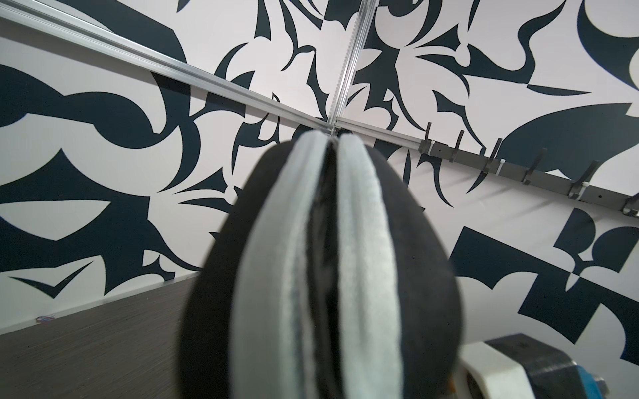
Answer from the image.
Q1. From where the camera sits, does the spot at [450, 248] lie nearer than the spot at [123, 221]?
A1. No.

Q2. The spot at [131, 297]: more than 200 millimetres from the lens or not?
A2. Yes.

Q3. Hey, which is nearer the camera, the spot at [556, 170] or the spot at [96, 191]?
A3. spot at [96, 191]

Q4. whether the spot at [567, 233] is farther from the viewer than the spot at [139, 114]
A4. Yes.

Q5. how far between the spot at [123, 221] and the spot at [131, 297]
Use mm. No need to be exact. Leave out the unit.
A5. 138

Q6. Based on this photo, what's the distance between the spot at [139, 114] and the spot at [450, 248]? Use mm. No need to be exact. Leave out the unit.
A6. 730

